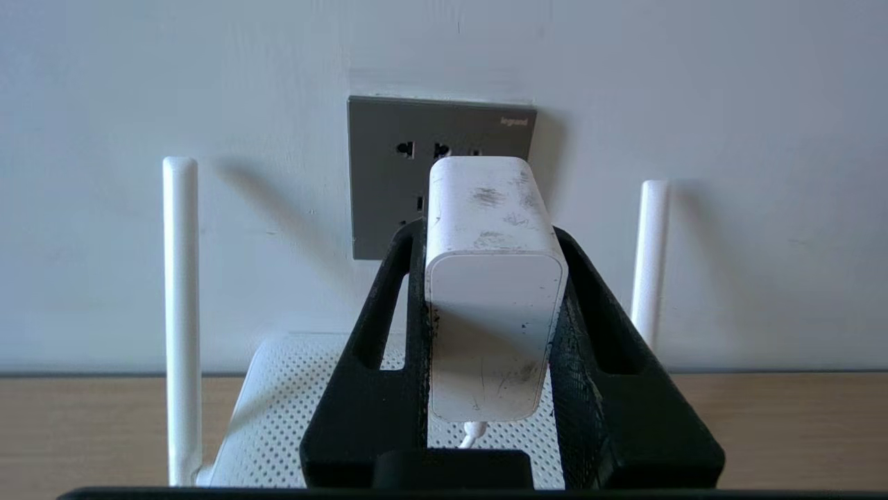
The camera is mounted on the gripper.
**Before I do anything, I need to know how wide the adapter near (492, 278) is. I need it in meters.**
0.029 m

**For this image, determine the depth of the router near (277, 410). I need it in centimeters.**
25.2 cm

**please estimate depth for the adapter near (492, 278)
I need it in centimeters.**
9.3 cm

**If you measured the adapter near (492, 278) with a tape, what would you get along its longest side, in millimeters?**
70 mm

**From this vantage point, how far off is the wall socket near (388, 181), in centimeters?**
22.5 cm

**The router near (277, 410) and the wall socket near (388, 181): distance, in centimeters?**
14.1 cm

